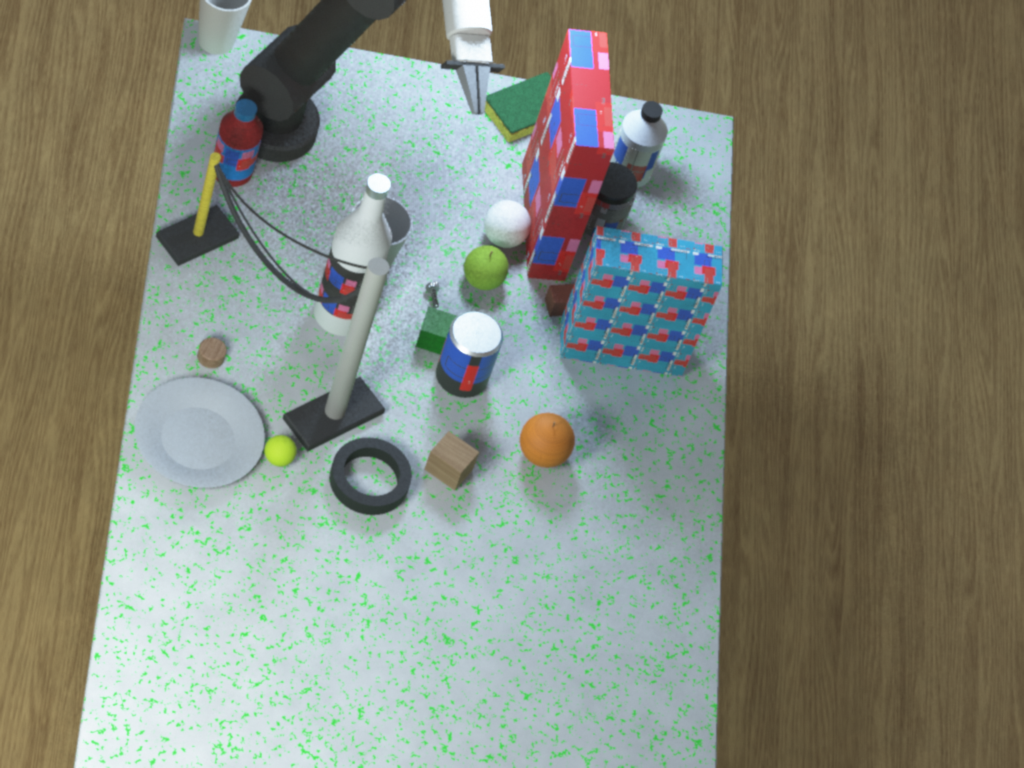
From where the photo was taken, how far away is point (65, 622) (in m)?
5.188

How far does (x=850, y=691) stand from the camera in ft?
17.745

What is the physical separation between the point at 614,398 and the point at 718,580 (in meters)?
0.310

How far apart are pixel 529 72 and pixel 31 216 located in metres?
0.932

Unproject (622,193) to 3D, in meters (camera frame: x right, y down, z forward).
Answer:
(0.156, -0.269, 4.889)

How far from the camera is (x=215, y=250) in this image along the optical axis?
15.772 ft

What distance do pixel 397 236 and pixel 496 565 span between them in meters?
0.517

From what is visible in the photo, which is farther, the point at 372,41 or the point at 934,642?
the point at 372,41

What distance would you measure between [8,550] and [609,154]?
1200 millimetres

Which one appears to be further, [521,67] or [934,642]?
[521,67]

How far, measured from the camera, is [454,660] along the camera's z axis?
452.1 centimetres

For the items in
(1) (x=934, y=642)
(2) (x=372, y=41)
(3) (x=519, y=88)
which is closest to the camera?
(3) (x=519, y=88)

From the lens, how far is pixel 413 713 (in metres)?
4.465

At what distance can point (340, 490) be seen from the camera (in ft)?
15.106

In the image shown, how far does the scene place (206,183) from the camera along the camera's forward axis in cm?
470.0

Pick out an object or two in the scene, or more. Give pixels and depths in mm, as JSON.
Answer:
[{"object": "can", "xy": [469, 354], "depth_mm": 4667}]

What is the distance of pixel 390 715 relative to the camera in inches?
175.44

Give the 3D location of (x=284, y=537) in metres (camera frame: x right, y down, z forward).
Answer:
(-0.300, 0.202, 4.572)
